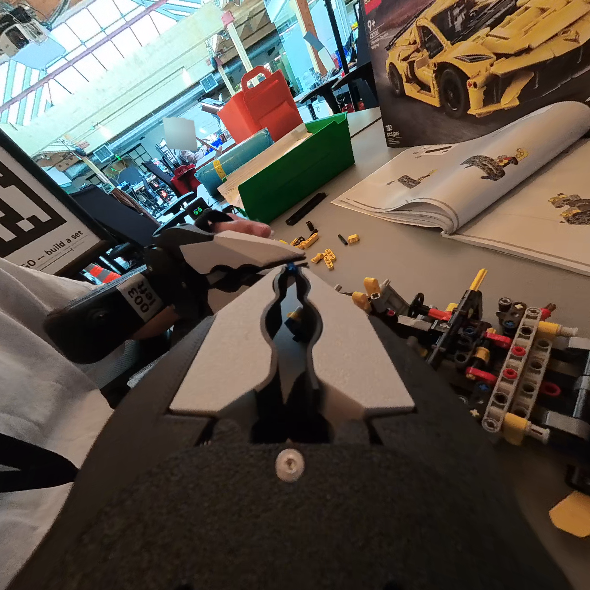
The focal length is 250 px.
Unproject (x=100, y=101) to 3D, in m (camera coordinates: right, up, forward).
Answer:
(-3.606, 3.578, 4.579)

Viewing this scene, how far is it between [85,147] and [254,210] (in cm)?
666.3

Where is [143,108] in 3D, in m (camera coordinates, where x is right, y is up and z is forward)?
(-2.964, 3.664, 4.858)

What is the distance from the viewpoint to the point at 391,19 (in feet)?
1.26

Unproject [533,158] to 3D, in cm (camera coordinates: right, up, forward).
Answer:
(24.9, 14.3, 25.8)

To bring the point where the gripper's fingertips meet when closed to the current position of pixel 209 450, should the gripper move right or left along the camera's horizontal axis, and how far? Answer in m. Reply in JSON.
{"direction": "left", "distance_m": 0.017}

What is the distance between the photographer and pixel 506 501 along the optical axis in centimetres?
4.8

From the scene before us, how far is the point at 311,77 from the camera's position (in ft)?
14.54

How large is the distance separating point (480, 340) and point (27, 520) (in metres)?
0.36

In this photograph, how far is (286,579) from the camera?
0.122 ft

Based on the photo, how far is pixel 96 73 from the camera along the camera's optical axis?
4.39m

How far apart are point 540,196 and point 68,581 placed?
1.235 ft

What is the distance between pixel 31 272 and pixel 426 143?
0.65 m

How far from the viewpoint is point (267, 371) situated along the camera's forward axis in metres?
0.07

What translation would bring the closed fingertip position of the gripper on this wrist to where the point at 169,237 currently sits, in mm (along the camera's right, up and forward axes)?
(-98, 30, 42)

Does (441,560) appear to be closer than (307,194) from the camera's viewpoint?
Yes

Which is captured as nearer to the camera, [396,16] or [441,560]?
[441,560]

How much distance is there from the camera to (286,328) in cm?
29.2

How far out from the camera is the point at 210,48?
478.4 cm

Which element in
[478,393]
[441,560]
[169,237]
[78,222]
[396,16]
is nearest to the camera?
[441,560]

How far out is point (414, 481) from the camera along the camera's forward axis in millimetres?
47

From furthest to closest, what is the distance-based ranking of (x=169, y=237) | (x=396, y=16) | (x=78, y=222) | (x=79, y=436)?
(x=78, y=222) → (x=396, y=16) → (x=79, y=436) → (x=169, y=237)

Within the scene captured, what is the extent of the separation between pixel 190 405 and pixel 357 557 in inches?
1.85

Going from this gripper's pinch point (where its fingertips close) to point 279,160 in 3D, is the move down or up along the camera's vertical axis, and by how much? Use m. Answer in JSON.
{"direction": "up", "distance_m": 0.257}

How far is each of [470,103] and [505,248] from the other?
0.28 metres

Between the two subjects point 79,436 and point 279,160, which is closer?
point 79,436

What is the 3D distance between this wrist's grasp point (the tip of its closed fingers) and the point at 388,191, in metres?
0.34
